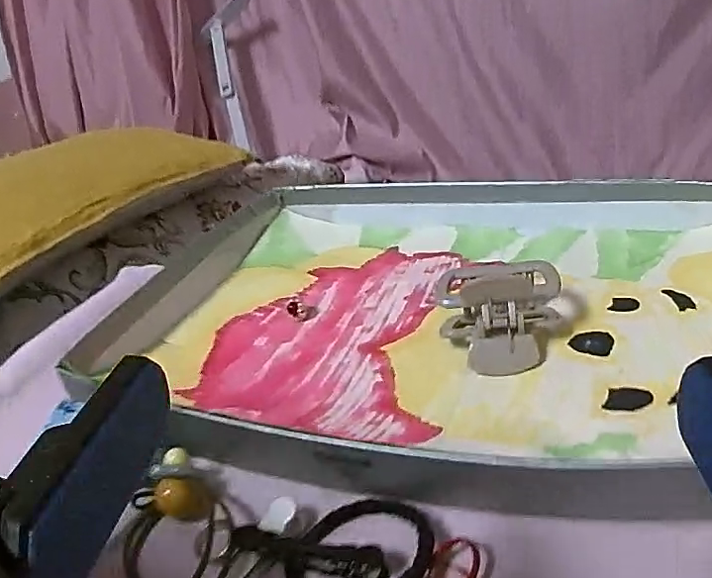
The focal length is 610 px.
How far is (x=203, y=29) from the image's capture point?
135.3 cm

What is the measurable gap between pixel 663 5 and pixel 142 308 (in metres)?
1.054

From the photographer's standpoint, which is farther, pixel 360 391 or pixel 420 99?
pixel 420 99

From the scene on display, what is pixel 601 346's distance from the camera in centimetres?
27.6

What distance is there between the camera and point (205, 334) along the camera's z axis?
13.93 inches

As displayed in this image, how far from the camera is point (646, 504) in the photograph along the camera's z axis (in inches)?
7.24

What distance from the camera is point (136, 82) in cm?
155.5

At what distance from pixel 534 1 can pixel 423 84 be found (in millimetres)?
303

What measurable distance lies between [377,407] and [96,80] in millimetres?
1736

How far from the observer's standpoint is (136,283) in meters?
0.433

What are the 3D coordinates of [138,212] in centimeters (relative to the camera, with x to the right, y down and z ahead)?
(-29.5, -9.5, 78.3)

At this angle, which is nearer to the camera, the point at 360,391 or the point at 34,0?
the point at 360,391

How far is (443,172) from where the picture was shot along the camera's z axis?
4.364 ft

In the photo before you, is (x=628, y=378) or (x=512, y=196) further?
(x=512, y=196)

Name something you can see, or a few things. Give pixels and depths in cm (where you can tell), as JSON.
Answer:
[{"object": "shallow grey tray", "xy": [512, 487], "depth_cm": 19.7}, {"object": "black cord bracelet", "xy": [354, 551]}]

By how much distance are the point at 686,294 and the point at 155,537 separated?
28.7 cm

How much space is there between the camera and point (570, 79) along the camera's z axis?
110.0cm

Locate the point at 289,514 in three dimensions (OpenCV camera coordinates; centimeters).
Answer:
(-2.6, 8.7, 22.2)
